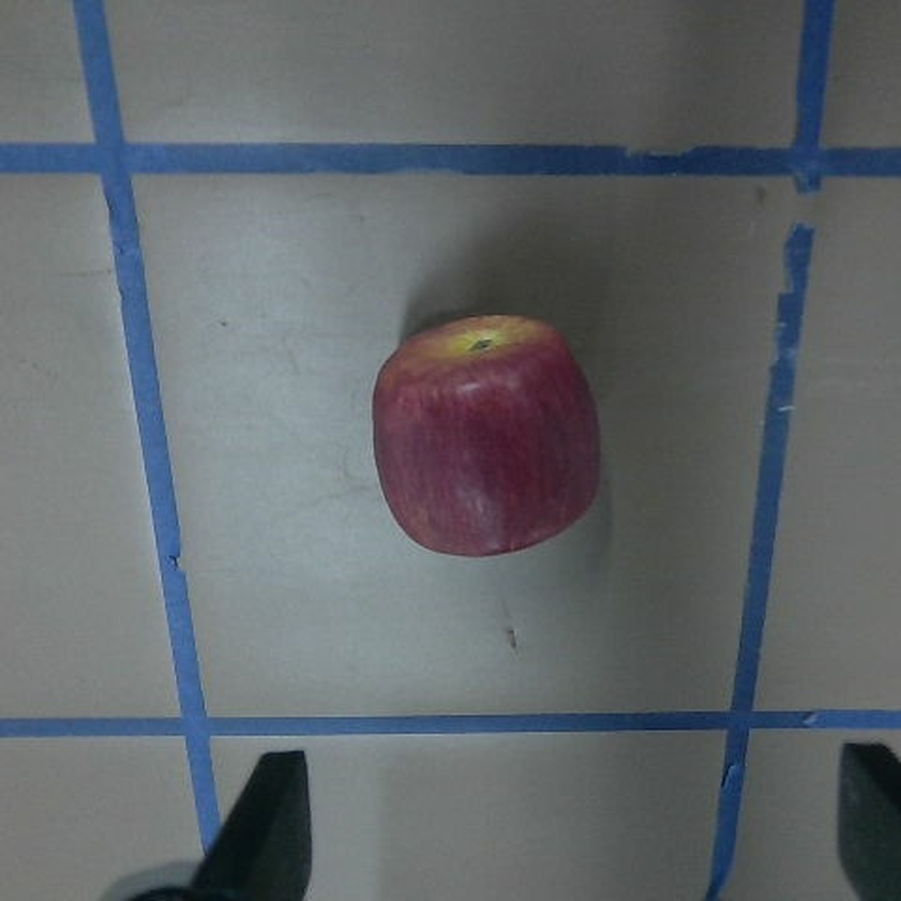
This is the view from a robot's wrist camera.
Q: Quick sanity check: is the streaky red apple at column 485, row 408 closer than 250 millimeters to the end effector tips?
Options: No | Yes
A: Yes
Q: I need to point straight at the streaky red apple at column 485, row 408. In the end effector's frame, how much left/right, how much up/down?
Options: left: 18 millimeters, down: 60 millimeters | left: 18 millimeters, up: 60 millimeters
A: left: 18 millimeters, up: 60 millimeters
